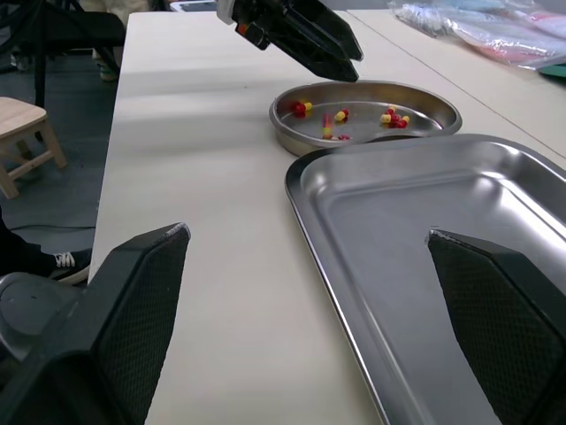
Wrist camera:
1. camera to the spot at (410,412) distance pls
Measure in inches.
Roughly 5.3 inches from the viewpoint.
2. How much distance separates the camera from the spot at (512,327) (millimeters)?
Approximately 66 millimeters.
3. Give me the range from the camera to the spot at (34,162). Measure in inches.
It's 48.4 inches away.
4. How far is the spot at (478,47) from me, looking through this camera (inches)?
Estimated at 20.4 inches.
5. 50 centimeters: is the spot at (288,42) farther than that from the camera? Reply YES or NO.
NO
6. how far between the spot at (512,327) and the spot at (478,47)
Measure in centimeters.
Around 58.7 centimeters.
